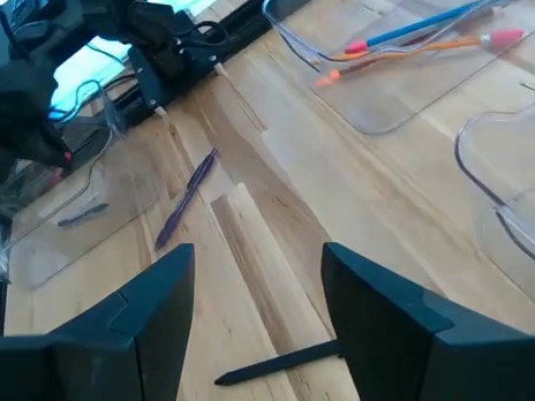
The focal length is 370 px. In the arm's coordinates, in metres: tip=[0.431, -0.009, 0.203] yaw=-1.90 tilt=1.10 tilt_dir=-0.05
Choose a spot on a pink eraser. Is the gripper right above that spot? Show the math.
Pink eraser: at (503, 37)
Spot straight below the gripper: (388, 388)
Offset right in the picture: about 0.179 m
Offset up in the picture: about 0.285 m
Picture right, in the arm's axes = (cos(yaw), sin(yaw)) = (cos(-1.90), sin(-1.90)) = (-0.323, -0.946)
Picture up, in the arm's axes = (-sin(yaw), cos(yaw)) = (0.946, -0.323)
Move = offset right * picture right + offset up * picture up = 0.179 * (-0.323, -0.946) + 0.285 * (0.946, -0.323) = (0.212, -0.261) m
Goal = tip + move = (0.431, -0.009) + (0.212, -0.261) = (0.643, -0.270) m
Distance to move = sqrt(0.212^2 + (-0.261)^2) = 0.336 m
Lined up (within 0.02 m)? 0.336 >= 0.02, so no
